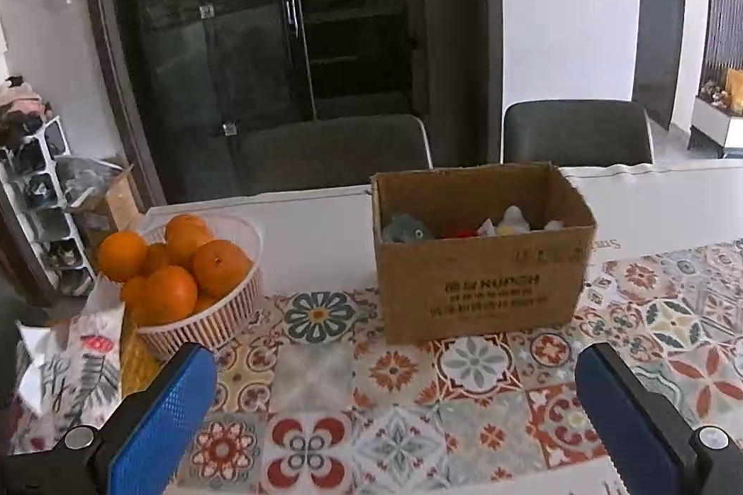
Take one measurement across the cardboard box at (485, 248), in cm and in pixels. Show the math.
Physical size: about 20.5 cm
Edges: (479, 166), (492, 332)
Apparent size = sqrt((492 - 479)^2 + (332 - 166)^2) = 167 px
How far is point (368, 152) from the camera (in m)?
0.83
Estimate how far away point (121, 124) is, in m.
1.52
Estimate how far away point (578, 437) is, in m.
0.37
